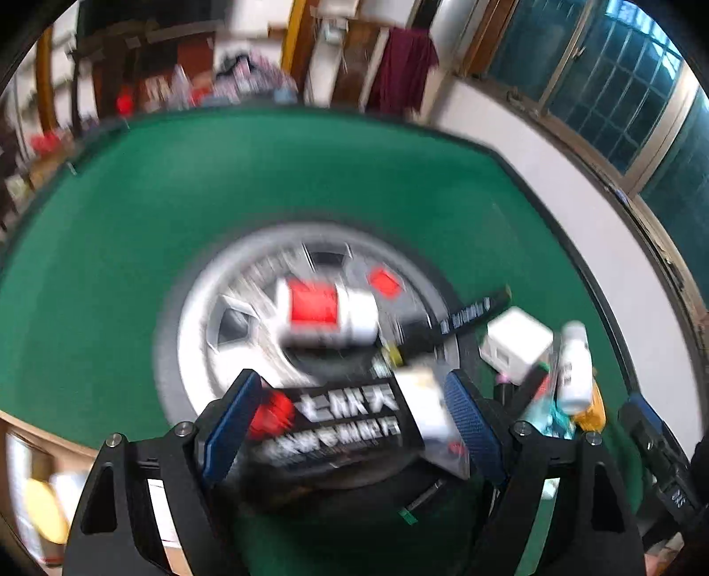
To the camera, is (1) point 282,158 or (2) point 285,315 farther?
(1) point 282,158

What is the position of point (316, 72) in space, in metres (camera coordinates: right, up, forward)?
(-0.256, 1.579, 1.410)

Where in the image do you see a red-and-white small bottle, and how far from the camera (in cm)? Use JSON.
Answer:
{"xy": [328, 315], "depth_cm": 14.0}

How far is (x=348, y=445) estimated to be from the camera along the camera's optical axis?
10.3cm

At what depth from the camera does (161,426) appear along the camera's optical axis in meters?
0.110

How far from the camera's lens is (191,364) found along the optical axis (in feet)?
0.437

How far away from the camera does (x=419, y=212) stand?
267 mm

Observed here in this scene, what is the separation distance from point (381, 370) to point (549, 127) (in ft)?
4.654

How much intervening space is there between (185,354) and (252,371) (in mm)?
66

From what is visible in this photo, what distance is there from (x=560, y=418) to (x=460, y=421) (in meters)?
0.135

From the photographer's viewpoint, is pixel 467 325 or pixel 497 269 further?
pixel 497 269

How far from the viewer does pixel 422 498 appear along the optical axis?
12.2 centimetres

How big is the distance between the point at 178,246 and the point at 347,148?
242 millimetres

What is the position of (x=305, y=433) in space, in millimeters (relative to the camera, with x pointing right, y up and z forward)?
(-20, -58, 105)

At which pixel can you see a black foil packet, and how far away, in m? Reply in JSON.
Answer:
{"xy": [336, 420], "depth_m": 0.109}

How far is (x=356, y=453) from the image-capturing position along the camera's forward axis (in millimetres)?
101

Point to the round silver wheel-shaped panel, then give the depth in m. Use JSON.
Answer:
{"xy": [231, 319], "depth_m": 0.155}

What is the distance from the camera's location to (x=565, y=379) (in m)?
0.154

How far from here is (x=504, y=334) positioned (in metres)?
0.169

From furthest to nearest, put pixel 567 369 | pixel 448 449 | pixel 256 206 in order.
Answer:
pixel 256 206 > pixel 567 369 > pixel 448 449
